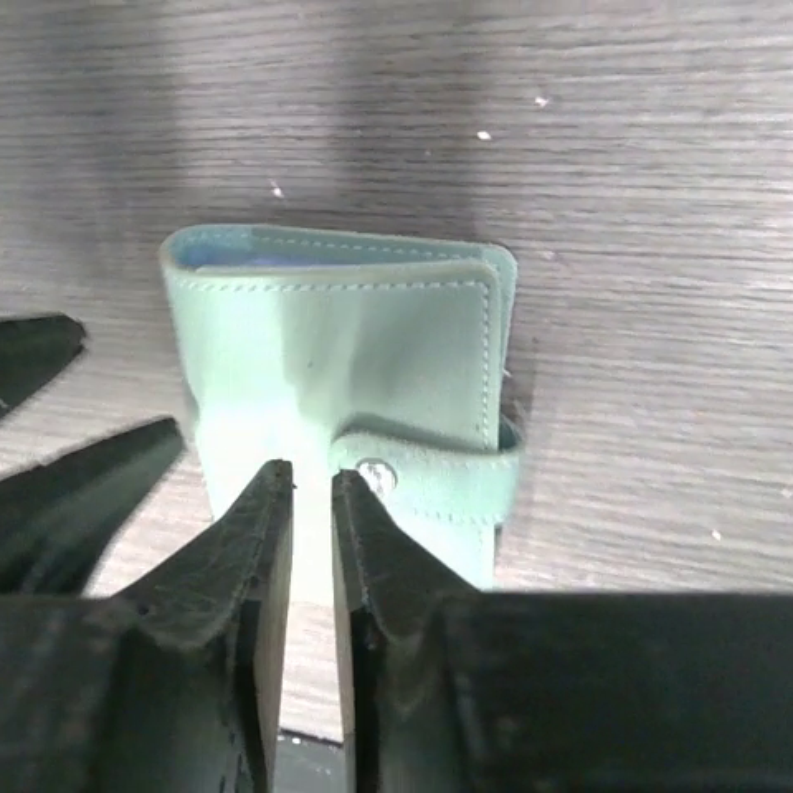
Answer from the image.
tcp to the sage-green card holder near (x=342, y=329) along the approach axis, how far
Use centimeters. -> 2.0
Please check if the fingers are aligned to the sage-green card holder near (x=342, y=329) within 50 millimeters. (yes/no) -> Yes.
